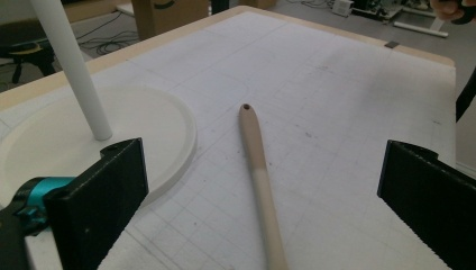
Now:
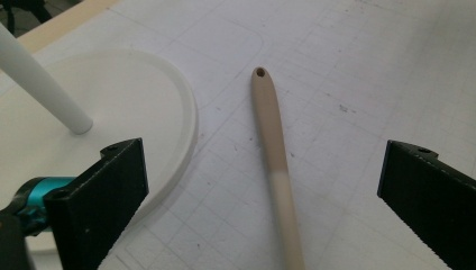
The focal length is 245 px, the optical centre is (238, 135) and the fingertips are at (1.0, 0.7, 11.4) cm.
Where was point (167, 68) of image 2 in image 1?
[174, 100]
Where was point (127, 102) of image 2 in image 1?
[141, 121]
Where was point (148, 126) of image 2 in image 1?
[158, 138]
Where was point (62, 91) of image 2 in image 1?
[98, 103]
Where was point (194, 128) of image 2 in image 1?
[194, 142]
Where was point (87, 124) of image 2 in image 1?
[108, 133]
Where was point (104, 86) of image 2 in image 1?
[123, 109]
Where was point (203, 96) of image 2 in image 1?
[202, 121]
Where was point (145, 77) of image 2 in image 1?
[156, 105]
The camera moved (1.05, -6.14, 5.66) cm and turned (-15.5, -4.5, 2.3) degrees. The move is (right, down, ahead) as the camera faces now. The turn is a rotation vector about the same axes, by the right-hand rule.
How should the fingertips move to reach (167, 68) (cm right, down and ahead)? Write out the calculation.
In image 1: (174, 100)
Lens distortion: small
Without the rotation = (174, 100) rotated by (15.5, 4.5, -2.3) degrees = (187, 32)
Parallax in y = 32 − 68 = -36 px
Pixels from centre = 32 − 135 = -103 px
Depth = (focal length × move down − pixels from centre × move ahead) ÷ parallax = (245 × (-6.14) − (-103) × 5.66) ÷ (-36) = (-1504.3 − (-582.98)) ÷ (-36) = -921.32 ÷ (-36) = 25.6 cm
Right of the camera = (x − centre x) × depth ÷ focal length = (167 − 238) × 25.6 ÷ 245 = -7.4 cm
Down from the camera = (y − centre y) × depth ÷ focal length = (68 − 135) × 25.6 ÷ 245 = -7.0 cm
Offset = (right, down, depth) − fingertips = (-7.4, -7.0, 25.6) − (1.0, 0.7, 11.4) = (-8.4, -7.7, 14.2) cm
Between the fingers? no
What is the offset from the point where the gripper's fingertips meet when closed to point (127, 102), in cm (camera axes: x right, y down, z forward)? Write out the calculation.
In image 1: (141, 121)
Lens distortion: small
Without the rotation = (141, 121) rotated by (15.5, 4.5, -2.3) degrees = (157, 57)
Parallax in y = 57 − 102 = -45 px
Pixels from centre = 57 − 135 = -78 px
Depth = (focal length × move down − pixels from centre × move ahead) ÷ parallax = (245 × (-6.14) − (-78) × 5.66) ÷ (-45) = (-1504.3 − (-441.48)) ÷ (-45) = -1062.82 ÷ (-45) = 23.6 cm
Right of the camera = (x − centre x) × depth ÷ focal length = (127 − 238) × 23.6 ÷ 245 = -10.7 cm
Down from the camera = (y − centre y) × depth ÷ focal length = (102 − 135) × 23.6 ÷ 245 = -3.2 cm
Offset = (right, down, depth) − fingertips = (-10.7, -3.2, 23.6) − (1.0, 0.7, 11.4) = (-11.7, -3.9, 12.2) cm
Between the fingers? no
